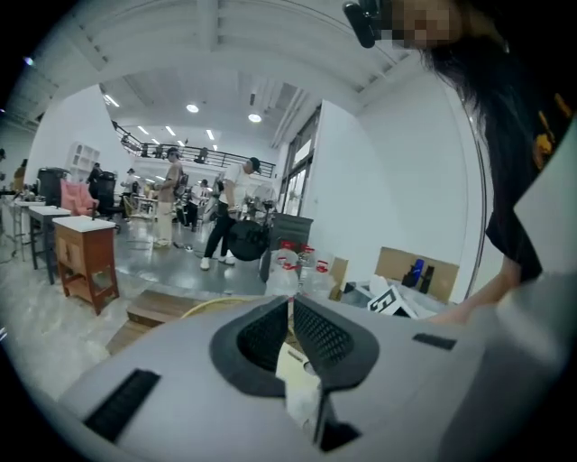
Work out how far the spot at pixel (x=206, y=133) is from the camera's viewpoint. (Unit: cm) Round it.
497 centimetres
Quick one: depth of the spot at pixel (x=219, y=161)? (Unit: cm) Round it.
580 centimetres
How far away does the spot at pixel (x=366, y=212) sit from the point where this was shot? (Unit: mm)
1248 millimetres
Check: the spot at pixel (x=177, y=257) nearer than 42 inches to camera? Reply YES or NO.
NO
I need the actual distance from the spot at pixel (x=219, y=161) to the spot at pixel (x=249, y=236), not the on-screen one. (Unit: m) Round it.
6.18 metres
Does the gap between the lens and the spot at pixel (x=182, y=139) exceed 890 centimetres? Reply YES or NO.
NO
